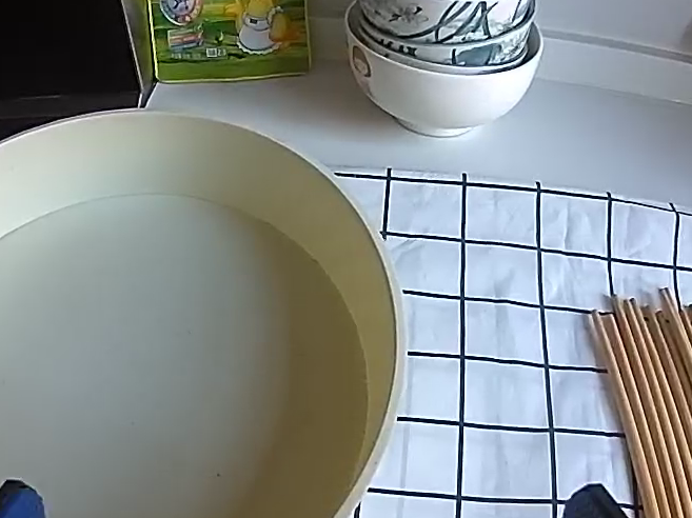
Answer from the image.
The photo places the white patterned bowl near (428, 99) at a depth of 15 in.
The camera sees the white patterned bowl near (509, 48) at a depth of 14 in.
